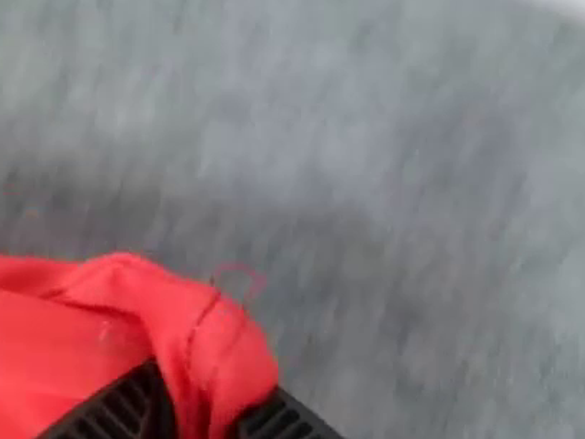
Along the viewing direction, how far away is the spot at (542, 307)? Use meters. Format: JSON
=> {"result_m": 0.240}
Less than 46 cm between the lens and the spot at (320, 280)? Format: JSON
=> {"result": true}
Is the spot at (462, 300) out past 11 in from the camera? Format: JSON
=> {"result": false}
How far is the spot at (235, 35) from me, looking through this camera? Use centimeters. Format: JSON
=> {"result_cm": 22.6}
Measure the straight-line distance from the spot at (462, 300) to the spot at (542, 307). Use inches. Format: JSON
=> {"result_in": 1.3}
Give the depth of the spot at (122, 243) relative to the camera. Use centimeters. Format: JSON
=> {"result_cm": 20.3}
